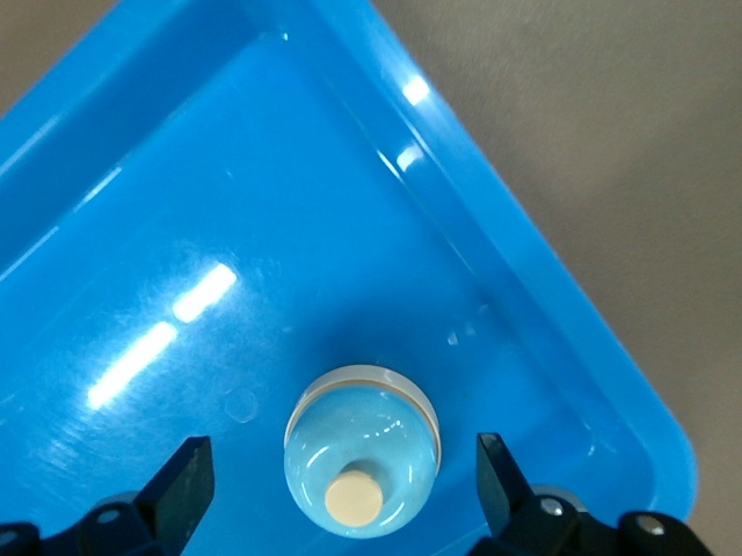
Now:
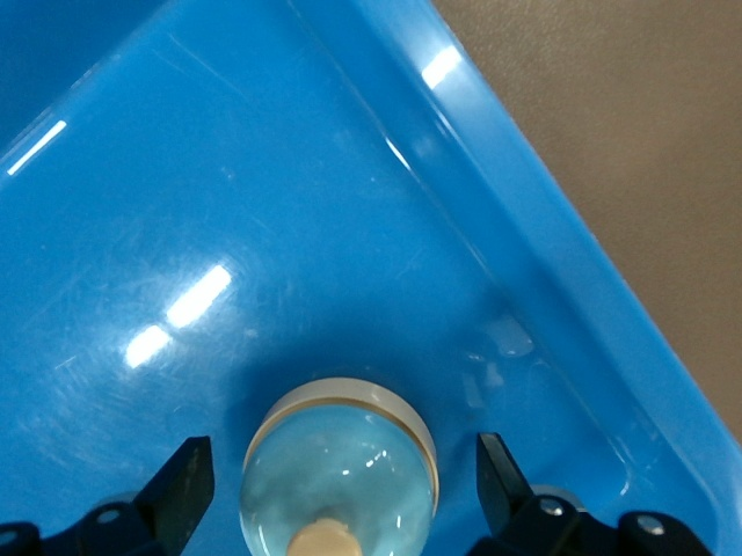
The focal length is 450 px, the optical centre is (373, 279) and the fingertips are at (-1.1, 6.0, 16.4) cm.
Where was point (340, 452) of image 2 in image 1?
[363, 421]
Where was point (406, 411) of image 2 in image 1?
[412, 389]
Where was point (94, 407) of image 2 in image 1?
[161, 392]
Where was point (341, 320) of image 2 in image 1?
[359, 316]
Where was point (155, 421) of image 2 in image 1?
[211, 402]
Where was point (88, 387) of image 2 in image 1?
[156, 376]
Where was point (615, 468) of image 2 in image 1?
[582, 434]
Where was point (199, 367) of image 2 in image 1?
[247, 358]
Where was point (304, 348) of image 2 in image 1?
[330, 340]
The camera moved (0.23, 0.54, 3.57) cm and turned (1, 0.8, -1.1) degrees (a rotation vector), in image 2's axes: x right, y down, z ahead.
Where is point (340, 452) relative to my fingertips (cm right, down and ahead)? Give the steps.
Match in image 1: (363, 421)
Lens distortion: small
With the camera's turn undone = (363, 421) rotated by (-1, -0.8, 1.1) degrees = (354, 429)
Parallax in y = 429 − 452 = -23 px
Pixels from centre = 429 − 279 = 150 px
Depth = (focal length × move down − pixels from centre × move ahead) ÷ parallax = (450 × 0.54 − 150 × 3.57) ÷ (-23) = (243 − 535.5) ÷ (-23) = -292.5 ÷ (-23) = 12.7 cm
Right of the camera = (x − centre x) × depth ÷ focal length = (340 − 373) × 12.7 ÷ 450 = -0.9 cm
Down from the camera = (y − centre y) × depth ÷ focal length = (452 − 279) × 12.7 ÷ 450 = 4.9 cm
Offset = (right, down, depth) − fingertips = (-0.9, 4.9, 12.7) − (-1.1, 6.0, 16.4) = (0.2, -1.1, -3.7) cm
Would closing now pinch that exact spot? maybe
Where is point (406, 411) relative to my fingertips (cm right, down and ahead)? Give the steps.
Match in image 1: (412, 389)
Lens distortion: small
With the camera's turn undone = (412, 389) rotated by (-1, -0.8, 1.1) degrees = (404, 398)
Parallax in y = 398 − 411 = -13 px
Pixels from centre = 398 − 279 = 119 px
Depth = (focal length × move down − pixels from centre × move ahead) ÷ parallax = (450 × 0.54 − 119 × 3.57) ÷ (-13) = (243 − 424.83) ÷ (-13) = -181.83 ÷ (-13) = 14.0 cm
Right of the camera = (x − centre x) × depth ÷ focal length = (406 − 373) × 14.0 ÷ 450 = 1.0 cm
Down from the camera = (y − centre y) × depth ÷ focal length = (411 − 279) × 14.0 ÷ 450 = 4.1 cm
Offset = (right, down, depth) − fingertips = (1.0, 4.1, 14.0) − (-1.1, 6.0, 16.4) = (2.1, -1.9, -2.4) cm
Would closing now pinch that exact spot? no
